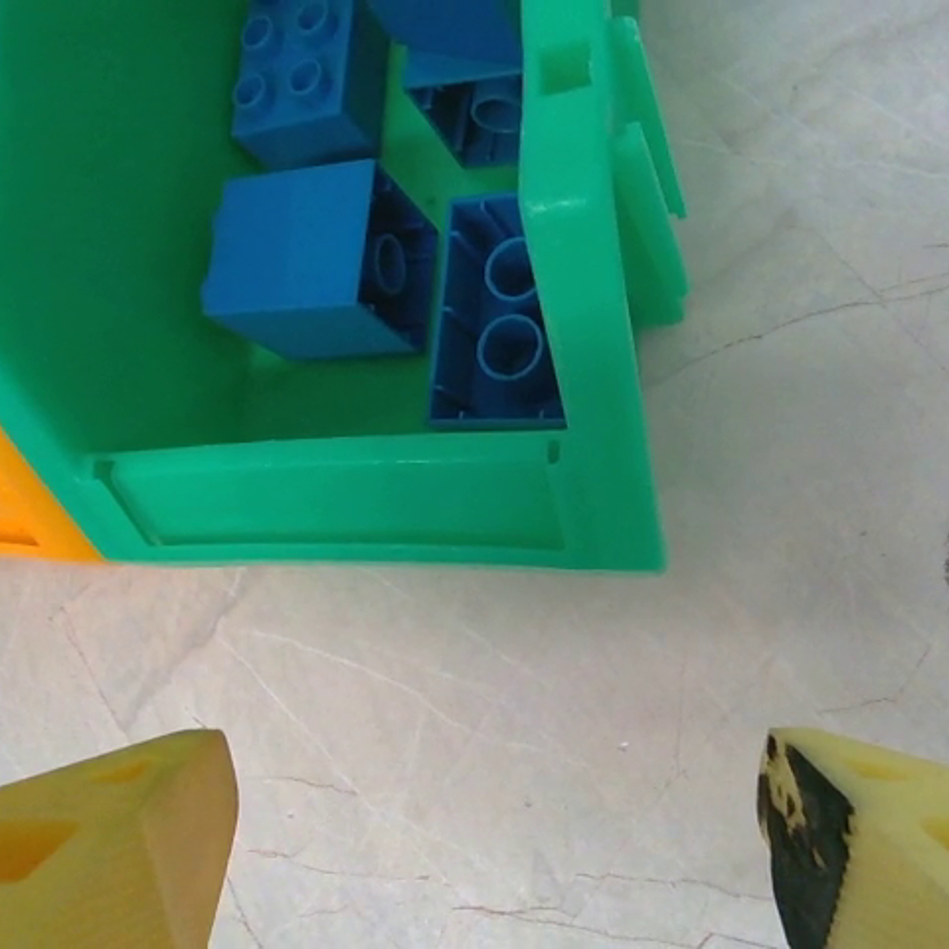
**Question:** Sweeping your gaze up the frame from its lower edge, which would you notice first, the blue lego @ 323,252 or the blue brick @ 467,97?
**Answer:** The blue lego

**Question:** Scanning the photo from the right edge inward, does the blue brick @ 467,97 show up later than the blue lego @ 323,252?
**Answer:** No

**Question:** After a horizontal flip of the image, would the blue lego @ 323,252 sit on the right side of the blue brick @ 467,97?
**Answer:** Yes

